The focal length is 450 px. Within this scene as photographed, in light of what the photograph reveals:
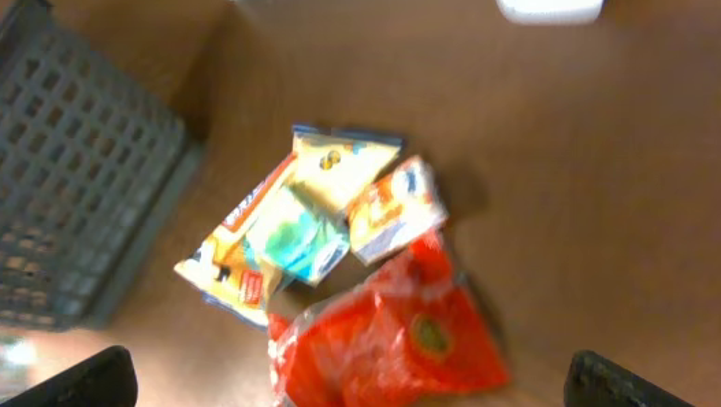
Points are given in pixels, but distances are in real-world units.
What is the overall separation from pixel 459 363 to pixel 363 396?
63mm

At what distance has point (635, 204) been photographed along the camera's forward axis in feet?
0.838

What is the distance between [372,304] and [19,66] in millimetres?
493

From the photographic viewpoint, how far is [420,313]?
275mm

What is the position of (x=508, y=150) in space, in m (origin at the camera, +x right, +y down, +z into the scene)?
(0.108, -0.039, 0.328)

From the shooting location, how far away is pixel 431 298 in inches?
11.50

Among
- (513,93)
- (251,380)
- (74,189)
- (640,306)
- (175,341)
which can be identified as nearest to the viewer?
(640,306)

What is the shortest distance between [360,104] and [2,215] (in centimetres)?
44.2

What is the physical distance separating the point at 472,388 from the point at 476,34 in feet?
1.011

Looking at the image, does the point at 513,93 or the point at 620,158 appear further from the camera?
the point at 513,93

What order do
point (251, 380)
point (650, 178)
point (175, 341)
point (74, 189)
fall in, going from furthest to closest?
point (74, 189), point (175, 341), point (251, 380), point (650, 178)

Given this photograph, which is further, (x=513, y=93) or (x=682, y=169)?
(x=513, y=93)

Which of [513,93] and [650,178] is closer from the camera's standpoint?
[650,178]

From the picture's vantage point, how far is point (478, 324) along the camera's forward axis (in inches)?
10.77

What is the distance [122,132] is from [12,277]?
0.224 meters

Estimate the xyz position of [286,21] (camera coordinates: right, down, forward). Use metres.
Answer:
(-0.121, -0.298, 0.725)

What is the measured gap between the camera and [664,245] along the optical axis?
0.236 m

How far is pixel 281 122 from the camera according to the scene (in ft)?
1.872

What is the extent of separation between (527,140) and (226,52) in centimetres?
69.1

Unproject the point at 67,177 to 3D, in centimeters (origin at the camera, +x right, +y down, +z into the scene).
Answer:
(-36.9, -3.3, 54.6)

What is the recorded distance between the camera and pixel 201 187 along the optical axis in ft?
2.073

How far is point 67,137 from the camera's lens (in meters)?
0.536

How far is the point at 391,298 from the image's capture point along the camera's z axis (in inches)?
10.96
